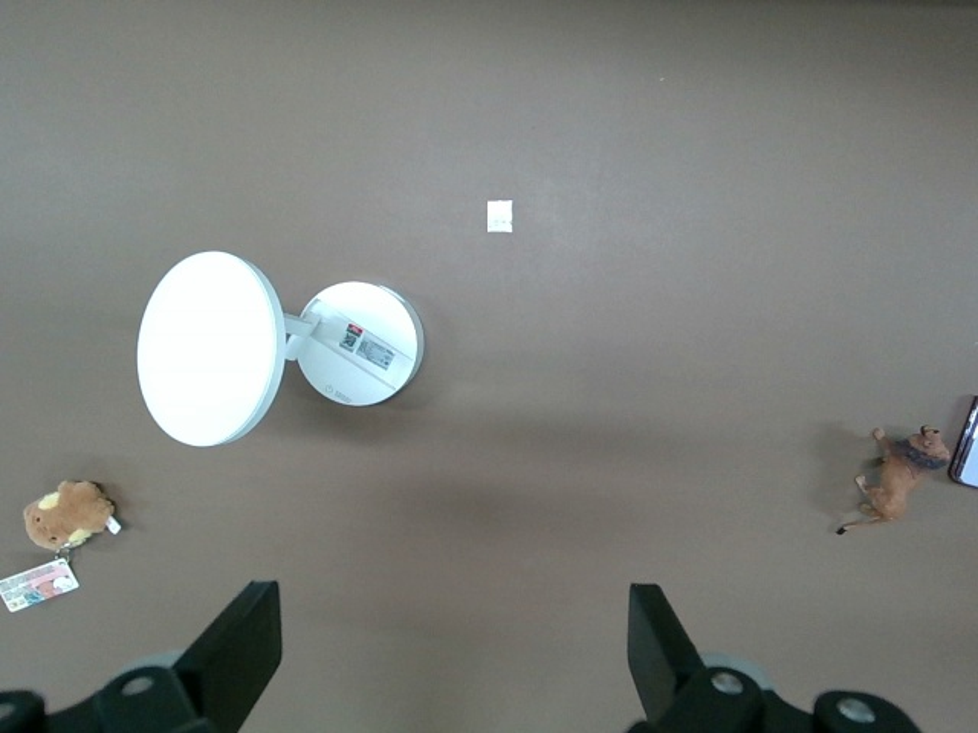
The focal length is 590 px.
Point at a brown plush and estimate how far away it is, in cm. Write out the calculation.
Position in the image: (69, 515)
Edge pixels: (52, 493), (85, 540)
Apparent span = √((85 − 52)² + (540 − 493)²) = 57 px
Actual span ≈ 5.9 cm
Depth = focal length × actual span / apparent span = 590 × 5.9 / 57 = 61.1 cm
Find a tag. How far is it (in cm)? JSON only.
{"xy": [52, 579], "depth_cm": 63.3}
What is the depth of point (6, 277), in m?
0.598
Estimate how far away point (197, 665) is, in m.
0.114
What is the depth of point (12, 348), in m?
0.607
